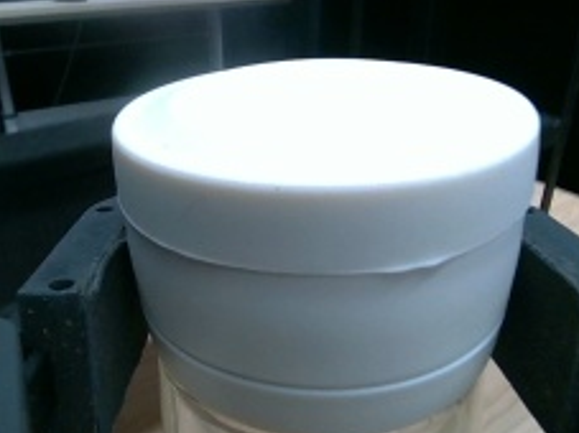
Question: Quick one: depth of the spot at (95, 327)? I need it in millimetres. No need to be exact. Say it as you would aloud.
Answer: Seventy-two millimetres

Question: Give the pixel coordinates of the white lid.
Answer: (325, 189)

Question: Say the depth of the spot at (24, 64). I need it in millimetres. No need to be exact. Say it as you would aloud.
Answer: One thousand six hundred forty millimetres

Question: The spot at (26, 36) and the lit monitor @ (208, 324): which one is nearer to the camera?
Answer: Can't see any lit monitor

